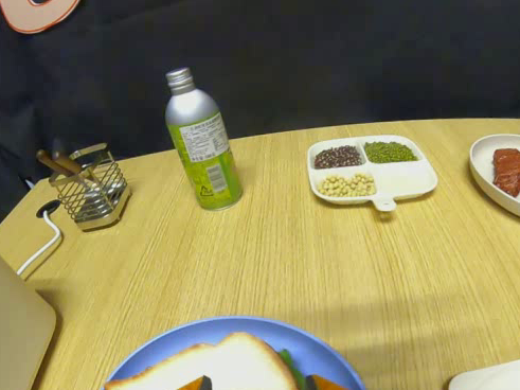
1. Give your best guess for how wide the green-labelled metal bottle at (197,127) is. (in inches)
Somewhere near 2.5 in.
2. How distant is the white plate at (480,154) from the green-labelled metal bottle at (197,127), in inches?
Around 15.4 in.
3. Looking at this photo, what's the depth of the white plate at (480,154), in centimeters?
Maybe 41.1 cm.
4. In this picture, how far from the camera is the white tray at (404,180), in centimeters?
Roughly 40.5 cm from the viewpoint.
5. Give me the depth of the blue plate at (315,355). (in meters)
The camera is 0.239 m from the blue plate at (315,355).
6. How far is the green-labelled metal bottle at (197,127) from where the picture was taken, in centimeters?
About 36.9 cm from the camera.
